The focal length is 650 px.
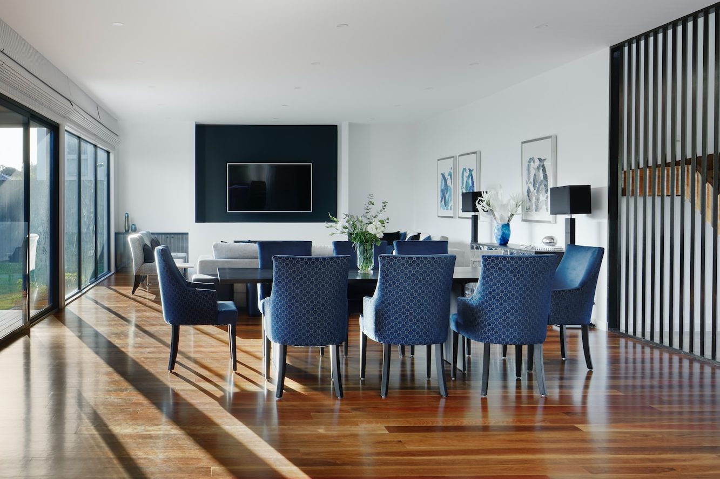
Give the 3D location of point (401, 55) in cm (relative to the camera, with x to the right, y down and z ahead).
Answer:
(40, -181, 642)

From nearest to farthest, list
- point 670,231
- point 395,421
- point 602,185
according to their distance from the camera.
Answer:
point 395,421 → point 670,231 → point 602,185

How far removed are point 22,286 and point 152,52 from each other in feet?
8.26

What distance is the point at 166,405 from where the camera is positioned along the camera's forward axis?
3.76 m

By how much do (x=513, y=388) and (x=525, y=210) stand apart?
3.95 metres

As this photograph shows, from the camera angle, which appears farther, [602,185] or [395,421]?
[602,185]

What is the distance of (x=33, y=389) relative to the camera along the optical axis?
408 cm

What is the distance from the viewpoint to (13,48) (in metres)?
5.39

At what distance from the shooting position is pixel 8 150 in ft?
18.7

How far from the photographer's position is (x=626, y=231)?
5.98 metres

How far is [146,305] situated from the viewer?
7.70 metres

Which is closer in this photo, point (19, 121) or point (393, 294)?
point (393, 294)

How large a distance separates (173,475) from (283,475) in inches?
18.5

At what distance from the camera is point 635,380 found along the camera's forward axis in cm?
440

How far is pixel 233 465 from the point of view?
2.90 m

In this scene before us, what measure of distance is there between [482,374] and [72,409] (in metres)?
2.43

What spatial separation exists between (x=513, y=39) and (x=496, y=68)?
1.23 metres

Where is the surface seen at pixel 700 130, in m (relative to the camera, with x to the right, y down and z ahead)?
(3.28, -1.06, 6.29)

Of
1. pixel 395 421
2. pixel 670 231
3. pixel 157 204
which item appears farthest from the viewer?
pixel 157 204

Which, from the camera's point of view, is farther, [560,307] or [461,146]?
[461,146]

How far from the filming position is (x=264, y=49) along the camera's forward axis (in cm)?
614

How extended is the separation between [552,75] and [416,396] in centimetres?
453

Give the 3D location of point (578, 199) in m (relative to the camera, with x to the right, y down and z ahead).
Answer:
(2.07, -0.37, 6.15)
